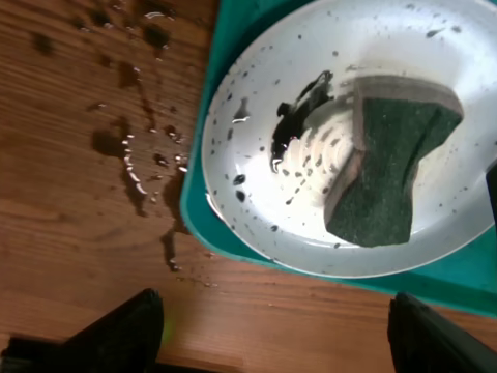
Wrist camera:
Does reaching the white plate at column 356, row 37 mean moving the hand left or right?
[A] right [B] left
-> [A]
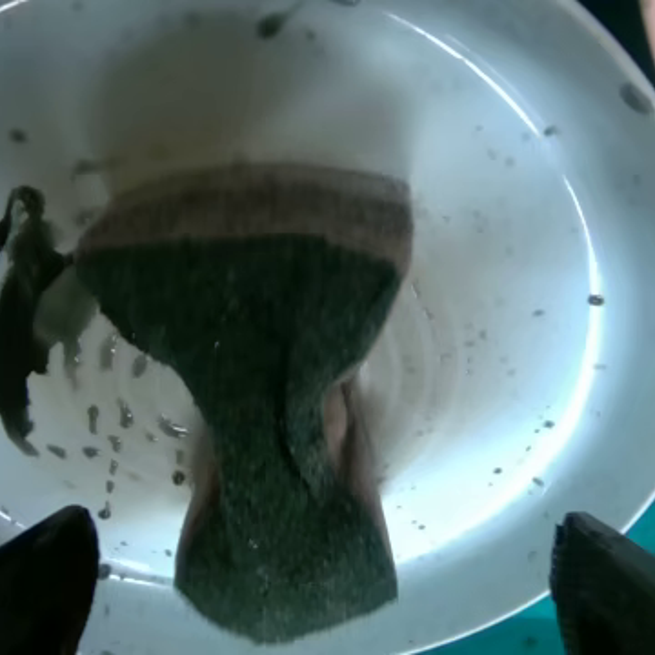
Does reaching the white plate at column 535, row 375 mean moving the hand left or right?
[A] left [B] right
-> [B]
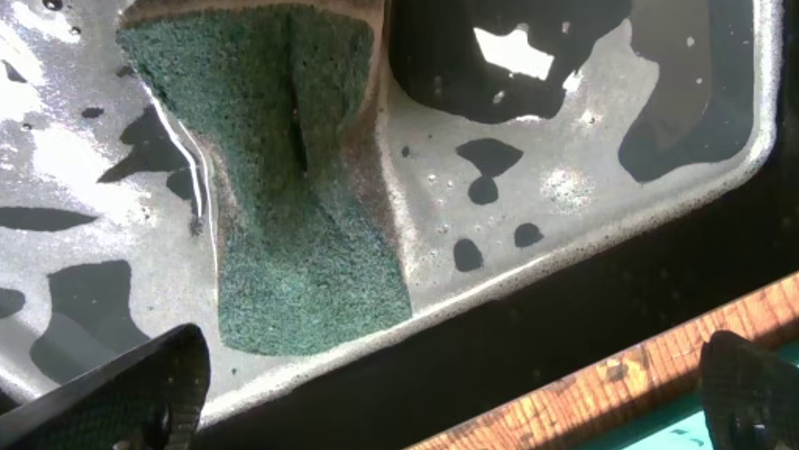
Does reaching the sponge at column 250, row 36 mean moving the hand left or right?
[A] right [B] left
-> [B]
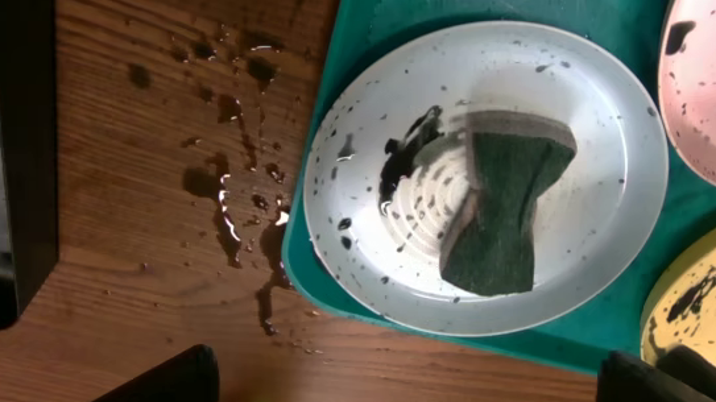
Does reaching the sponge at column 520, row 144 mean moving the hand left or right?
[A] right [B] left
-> [A]
